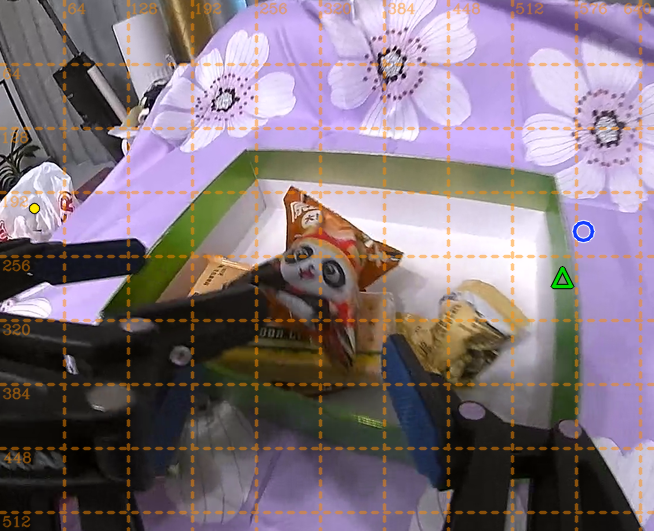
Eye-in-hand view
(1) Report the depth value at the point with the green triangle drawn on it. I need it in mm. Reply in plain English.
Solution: The range from the camera to the point with the green triangle drawn on it is 174 mm.
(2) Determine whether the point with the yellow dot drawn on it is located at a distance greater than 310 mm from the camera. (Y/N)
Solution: Y
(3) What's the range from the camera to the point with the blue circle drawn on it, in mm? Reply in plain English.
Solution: The point with the blue circle drawn on it has a depth from the camera of 265 mm.
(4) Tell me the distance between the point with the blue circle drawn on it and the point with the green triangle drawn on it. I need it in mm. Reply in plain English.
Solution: Straight-line distance, the point with the blue circle drawn on it to the point with the green triangle drawn on it: 140 mm.
